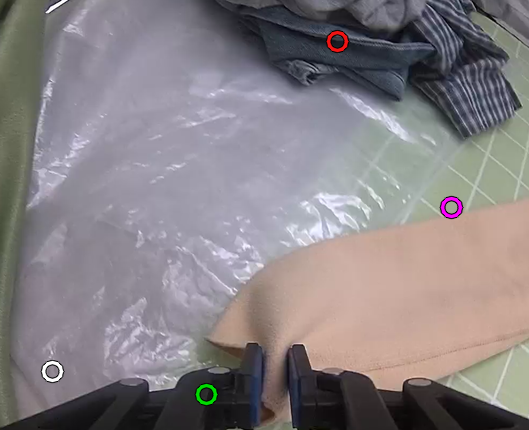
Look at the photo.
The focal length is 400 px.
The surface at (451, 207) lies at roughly 10.5in from the camera.
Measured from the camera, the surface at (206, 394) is 3.3in away.
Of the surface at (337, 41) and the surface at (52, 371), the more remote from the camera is the surface at (337, 41).
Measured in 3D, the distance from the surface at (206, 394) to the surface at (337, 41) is 10.3in.
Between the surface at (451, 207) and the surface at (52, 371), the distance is 10.8in.
